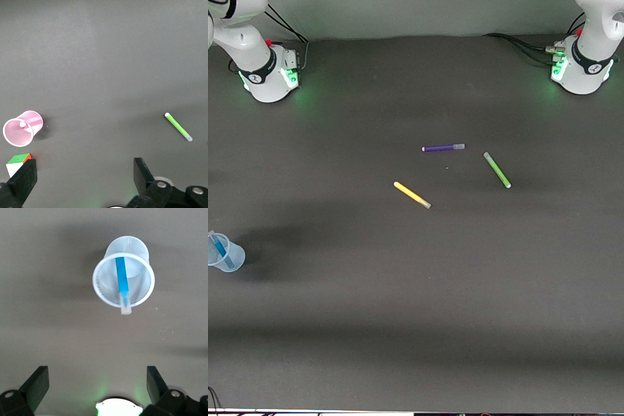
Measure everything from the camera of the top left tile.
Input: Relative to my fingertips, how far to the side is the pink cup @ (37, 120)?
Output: Approximately 18.4 cm left.
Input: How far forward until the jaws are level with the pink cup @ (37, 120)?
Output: 38.9 cm ahead.
